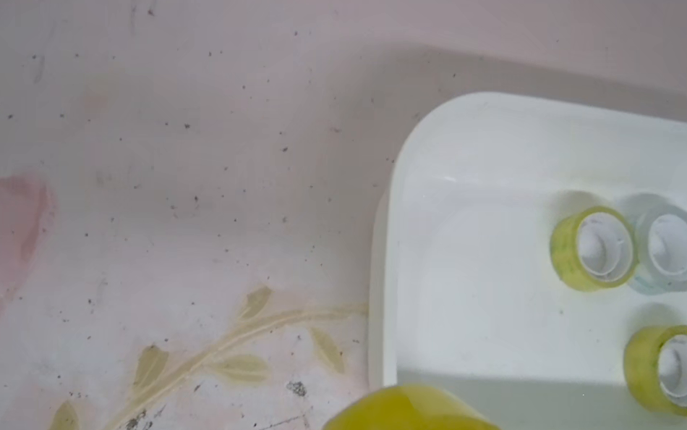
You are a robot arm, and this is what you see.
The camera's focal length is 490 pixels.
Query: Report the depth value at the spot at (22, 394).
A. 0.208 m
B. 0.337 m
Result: A
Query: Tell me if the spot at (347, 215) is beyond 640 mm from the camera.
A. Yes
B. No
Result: B
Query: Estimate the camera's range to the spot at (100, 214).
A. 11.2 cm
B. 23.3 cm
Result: B
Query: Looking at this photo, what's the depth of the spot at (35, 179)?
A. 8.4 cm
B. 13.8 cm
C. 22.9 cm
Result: C
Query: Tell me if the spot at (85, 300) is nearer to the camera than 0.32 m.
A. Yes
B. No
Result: A
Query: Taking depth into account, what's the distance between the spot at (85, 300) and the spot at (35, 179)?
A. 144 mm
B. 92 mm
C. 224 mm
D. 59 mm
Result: D
